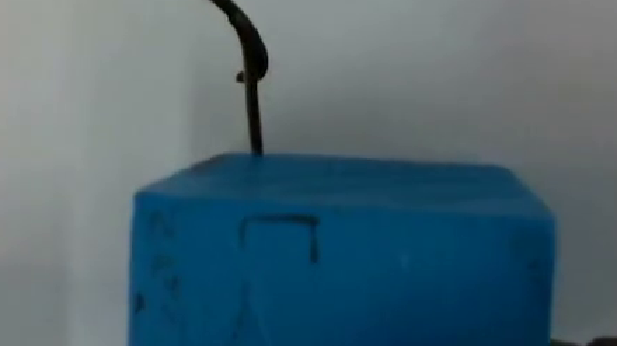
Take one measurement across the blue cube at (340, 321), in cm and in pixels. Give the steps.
Actual size ≈ 5.0 cm
Edges: (129, 317), (549, 326)
Size in the image = √((549 − 129)² + (326 − 317)²) = 420 px
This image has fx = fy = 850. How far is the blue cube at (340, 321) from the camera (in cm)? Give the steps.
Depth = focal length × actual size / size in the image = 850 × 5.0 / 420 = 10.1 cm
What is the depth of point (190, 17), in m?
0.151
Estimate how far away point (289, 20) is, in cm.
14.8
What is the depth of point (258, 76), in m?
0.149
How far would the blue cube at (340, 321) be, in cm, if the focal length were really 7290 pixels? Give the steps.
Depth = focal length × actual size / size in the image = 7290 × 5.0 / 420 = 86.8 cm
